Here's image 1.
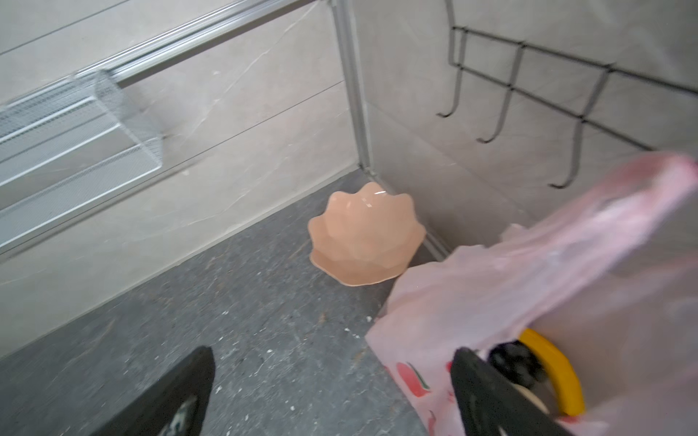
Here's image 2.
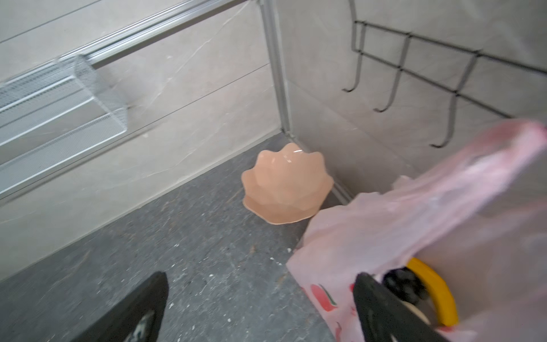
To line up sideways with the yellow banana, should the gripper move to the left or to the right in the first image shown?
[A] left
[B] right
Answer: B
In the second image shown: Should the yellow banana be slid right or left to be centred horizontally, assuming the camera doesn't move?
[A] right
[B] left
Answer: B
